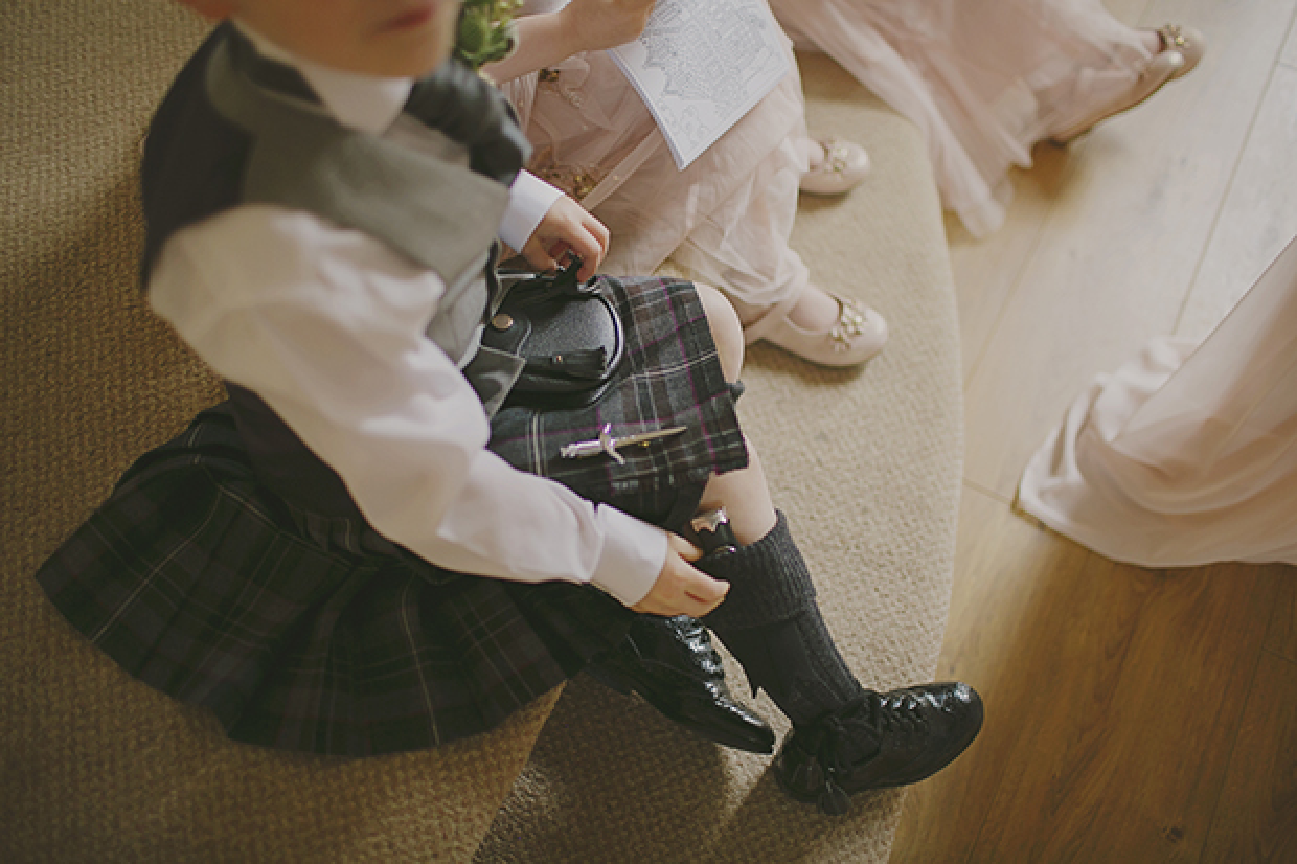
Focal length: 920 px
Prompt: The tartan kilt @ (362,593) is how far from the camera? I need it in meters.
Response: About 0.790 meters from the camera.

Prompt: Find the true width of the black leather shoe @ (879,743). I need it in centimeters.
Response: Just about 8.6 centimeters.

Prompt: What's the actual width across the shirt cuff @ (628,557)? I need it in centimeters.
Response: I'd estimate 5.2 centimeters.

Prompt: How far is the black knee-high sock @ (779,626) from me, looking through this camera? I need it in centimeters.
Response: 81.5 centimeters, roughly.

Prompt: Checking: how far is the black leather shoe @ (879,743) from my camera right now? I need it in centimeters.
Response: Its depth is about 84.3 centimeters.

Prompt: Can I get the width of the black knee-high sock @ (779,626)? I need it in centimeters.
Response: Somewhere near 8.7 centimeters.

